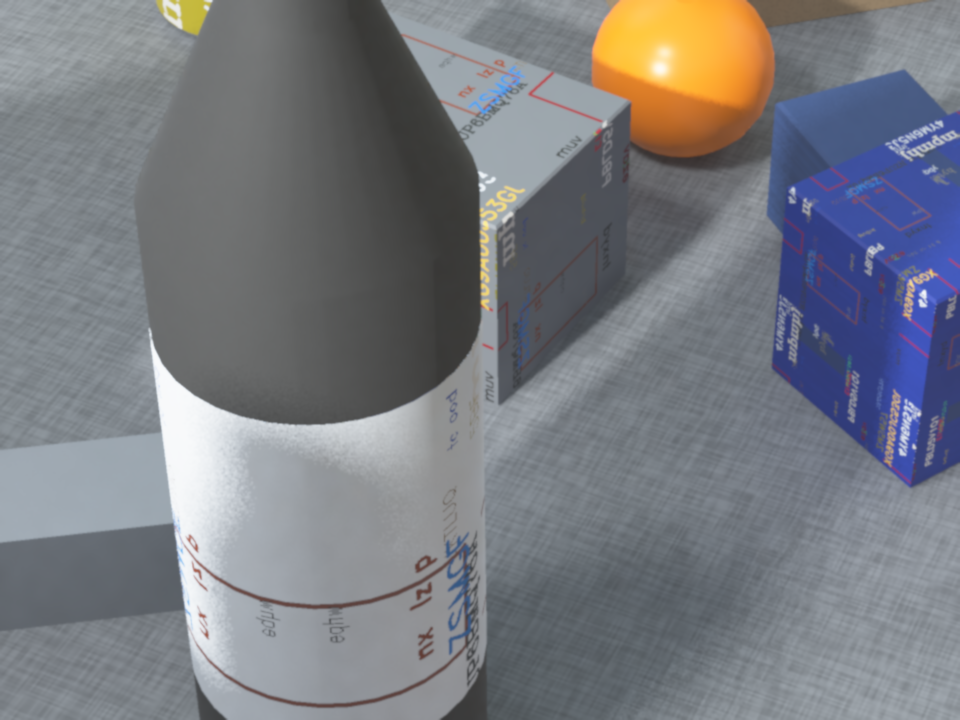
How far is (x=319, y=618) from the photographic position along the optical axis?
1.961 ft

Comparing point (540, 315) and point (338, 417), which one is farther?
point (540, 315)

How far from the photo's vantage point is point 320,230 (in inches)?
20.83

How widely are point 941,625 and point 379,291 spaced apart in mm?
248

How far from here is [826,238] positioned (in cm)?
74.0

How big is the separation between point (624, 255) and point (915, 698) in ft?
0.637

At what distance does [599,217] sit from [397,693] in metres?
0.222

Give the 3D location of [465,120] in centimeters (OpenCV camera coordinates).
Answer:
(-0.4, -7.3, 77.6)

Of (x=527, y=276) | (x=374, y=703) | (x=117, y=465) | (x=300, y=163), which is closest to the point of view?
(x=300, y=163)

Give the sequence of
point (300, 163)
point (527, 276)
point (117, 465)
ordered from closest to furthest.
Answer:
1. point (300, 163)
2. point (117, 465)
3. point (527, 276)

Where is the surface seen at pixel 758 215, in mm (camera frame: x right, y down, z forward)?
(93, -48, 853)

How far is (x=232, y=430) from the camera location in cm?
56.4

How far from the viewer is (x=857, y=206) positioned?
2.424ft

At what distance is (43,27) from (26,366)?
18.9cm

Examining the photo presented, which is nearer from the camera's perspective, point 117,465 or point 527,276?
point 117,465

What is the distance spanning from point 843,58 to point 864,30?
20 millimetres

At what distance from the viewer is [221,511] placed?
584 millimetres

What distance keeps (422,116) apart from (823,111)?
30.3cm

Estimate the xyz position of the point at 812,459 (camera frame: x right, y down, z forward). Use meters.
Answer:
(0.099, 0.030, 0.764)

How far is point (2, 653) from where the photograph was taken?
70.9cm

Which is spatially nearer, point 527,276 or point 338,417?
point 338,417

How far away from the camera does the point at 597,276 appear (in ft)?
2.660

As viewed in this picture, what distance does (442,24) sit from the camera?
36.99 inches
